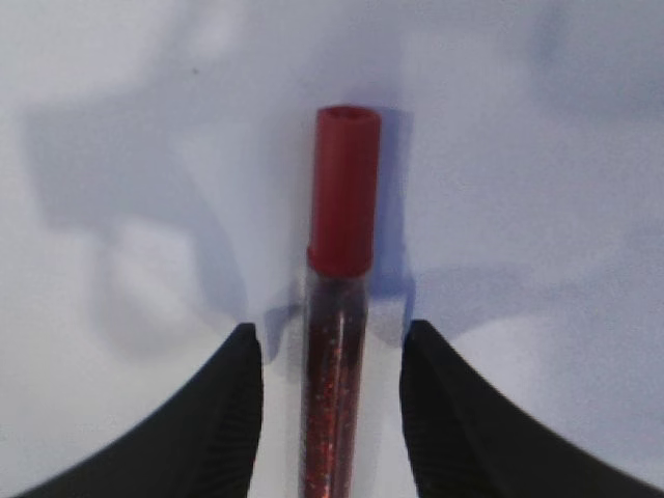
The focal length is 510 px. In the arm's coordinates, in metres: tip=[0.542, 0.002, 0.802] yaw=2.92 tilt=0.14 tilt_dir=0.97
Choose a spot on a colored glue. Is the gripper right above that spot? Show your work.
Colored glue: pixel (338, 312)
Going straight down, the gripper lands at: (329, 336)
Offset right in the picture ≈ 0.002 m
Offset up in the picture ≈ 0.012 m
Picture right, in the arm's axes = (cos(yaw), sin(yaw)) = (cos(2.92), sin(2.92)) = (-0.976, 0.220)
Picture up, in the arm's axes = (-sin(yaw), cos(yaw)) = (-0.220, -0.976)
Move = offset right · picture right + offset up · picture up = 0.002 · (-0.976, 0.220) + 0.012 · (-0.220, -0.976) = (-0.005, -0.011) m
Target = tip + move = (0.542, 0.002) + (-0.005, -0.011) = (0.537, -0.009) m
Length of the move = √((-0.005)² + (-0.011)²) = 0.012 m
Lined up (within 0.02 m)? 0.012 < 0.02, so yes
